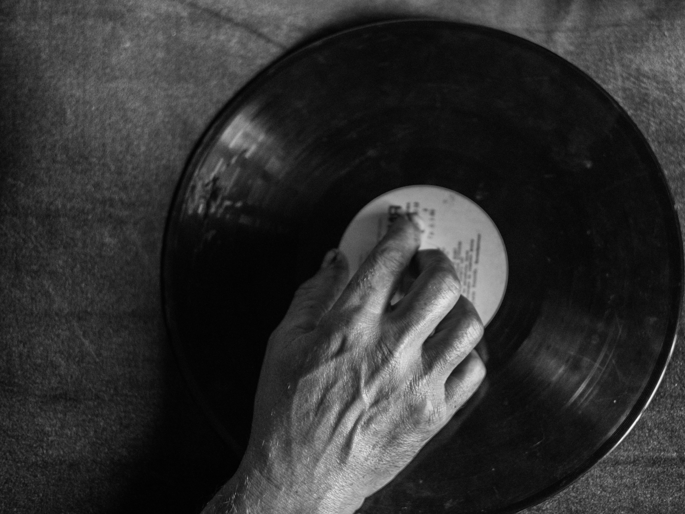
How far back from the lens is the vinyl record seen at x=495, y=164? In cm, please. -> 40.3 centimetres
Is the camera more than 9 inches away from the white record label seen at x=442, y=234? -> yep
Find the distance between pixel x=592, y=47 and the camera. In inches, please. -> 17.1 inches
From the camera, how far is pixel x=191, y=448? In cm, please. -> 43.0 centimetres
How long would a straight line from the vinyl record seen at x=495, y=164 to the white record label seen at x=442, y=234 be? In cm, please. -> 5.1 centimetres
